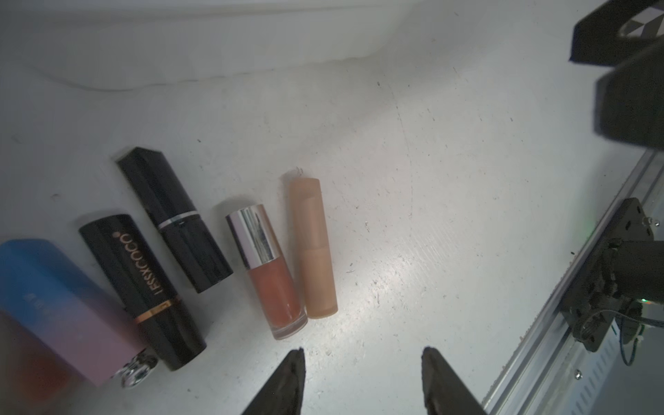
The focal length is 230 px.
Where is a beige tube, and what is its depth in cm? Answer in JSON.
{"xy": [314, 258], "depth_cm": 15.0}
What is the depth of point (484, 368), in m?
0.221
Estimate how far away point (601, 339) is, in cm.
27.2
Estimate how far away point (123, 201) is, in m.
0.129
